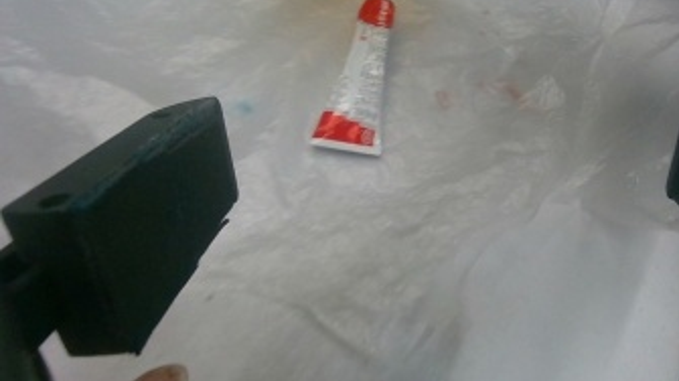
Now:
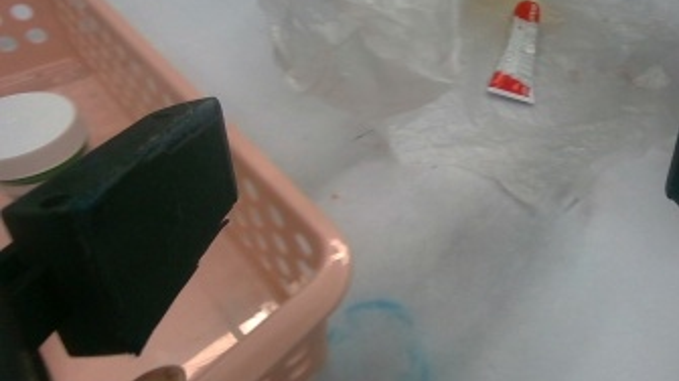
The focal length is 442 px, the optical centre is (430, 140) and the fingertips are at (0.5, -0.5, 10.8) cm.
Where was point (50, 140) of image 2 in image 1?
out of view
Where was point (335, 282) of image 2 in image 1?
out of view
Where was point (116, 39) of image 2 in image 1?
out of view
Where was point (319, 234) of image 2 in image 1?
out of view
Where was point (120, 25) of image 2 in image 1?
out of view
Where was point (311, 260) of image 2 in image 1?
out of view
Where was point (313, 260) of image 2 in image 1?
out of view
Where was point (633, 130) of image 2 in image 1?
[518, 183]
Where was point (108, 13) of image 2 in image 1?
out of view
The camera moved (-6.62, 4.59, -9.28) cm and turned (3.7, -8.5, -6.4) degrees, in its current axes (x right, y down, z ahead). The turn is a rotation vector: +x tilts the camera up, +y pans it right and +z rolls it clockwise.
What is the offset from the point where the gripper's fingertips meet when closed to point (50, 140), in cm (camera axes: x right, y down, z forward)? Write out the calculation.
In image 1: out of view, so can't triangulate
Estimated depth ≈ 17.2 cm
Right of the camera ≈ -15.0 cm
Down from the camera ≈ 0.0 cm
Offset = (right, down, depth) - fingertips = (-15.0, 0.0, 17.2) - (0.5, -0.5, 10.8) = (-15.5, 0.5, 6.4) cm
Is that point where the fingertips would close? no
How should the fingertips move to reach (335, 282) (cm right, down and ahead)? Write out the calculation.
In image 1: out of view, so can't triangulate
Estimated depth ≈ 11.8 cm
Right of the camera = (x - centre x) · depth / focal length = (335 - 430) · 11.8 / 442 = -2.5 cm
Down from the camera = (y - centre y) · depth / focal length = (282 - 140) · 11.8 / 442 = 3.8 cm
Offset = (right, down, depth) - fingertips = (-2.5, 3.8, 11.8) - (0.5, -0.5, 10.8) = (-3.0, 4.3, 1.0) cm
Is that point where the fingertips would close? no
